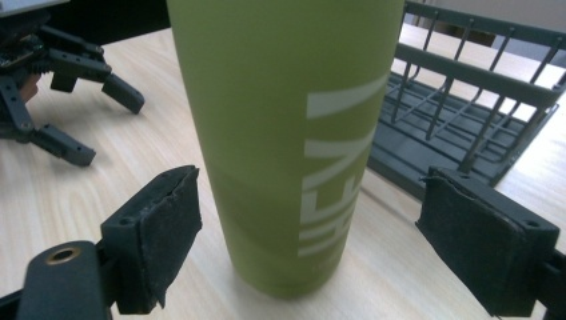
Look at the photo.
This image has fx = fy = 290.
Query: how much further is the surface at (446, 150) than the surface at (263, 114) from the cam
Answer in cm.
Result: 13.9cm
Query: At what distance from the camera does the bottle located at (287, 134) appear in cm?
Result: 9.3cm
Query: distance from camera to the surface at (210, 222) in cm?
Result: 20.6cm
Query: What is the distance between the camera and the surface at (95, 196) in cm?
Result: 22.3cm
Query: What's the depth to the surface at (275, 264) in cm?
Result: 14.2cm
